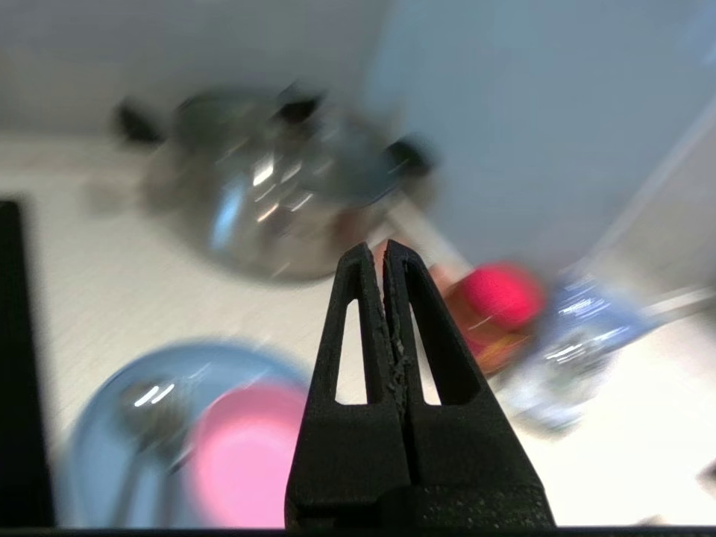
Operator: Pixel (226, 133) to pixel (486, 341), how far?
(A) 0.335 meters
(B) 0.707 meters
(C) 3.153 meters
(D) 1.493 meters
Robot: (A) 0.335 meters
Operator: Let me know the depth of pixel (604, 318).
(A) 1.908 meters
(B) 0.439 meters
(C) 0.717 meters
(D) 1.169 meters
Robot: (B) 0.439 meters
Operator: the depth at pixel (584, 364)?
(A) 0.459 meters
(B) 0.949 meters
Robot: (A) 0.459 meters
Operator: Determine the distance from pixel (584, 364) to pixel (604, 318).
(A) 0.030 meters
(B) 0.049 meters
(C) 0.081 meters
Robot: (B) 0.049 meters
